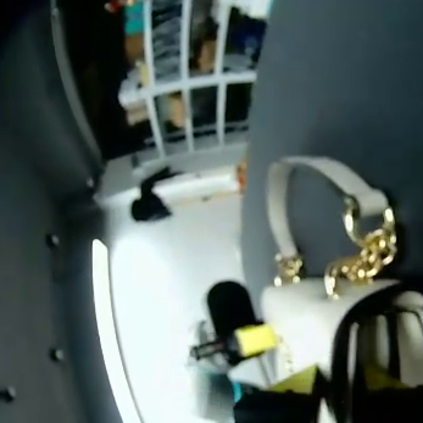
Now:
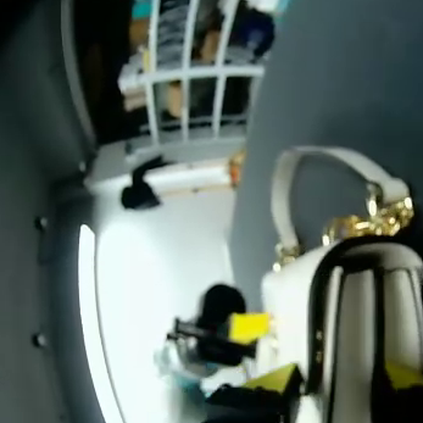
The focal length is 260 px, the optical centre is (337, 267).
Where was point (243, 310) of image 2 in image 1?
[250, 314]
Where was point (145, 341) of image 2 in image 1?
[164, 350]
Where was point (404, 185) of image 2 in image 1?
[382, 196]
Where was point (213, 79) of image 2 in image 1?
[214, 88]
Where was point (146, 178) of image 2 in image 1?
[155, 190]
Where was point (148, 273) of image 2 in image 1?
[163, 283]
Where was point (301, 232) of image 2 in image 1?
[300, 239]
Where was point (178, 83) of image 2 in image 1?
[179, 94]
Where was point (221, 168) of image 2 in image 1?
[229, 175]
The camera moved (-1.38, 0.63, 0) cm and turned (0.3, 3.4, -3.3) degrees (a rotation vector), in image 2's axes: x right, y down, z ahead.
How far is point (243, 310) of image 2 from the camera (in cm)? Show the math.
In image 1: (250, 314)
Lens distortion: too large to triangulate
Depth by eye ≈ 35.5 cm
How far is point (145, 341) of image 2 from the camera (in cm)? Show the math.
In image 1: (164, 350)
Lens distortion: too large to triangulate
Depth by eye ≈ 206.4 cm
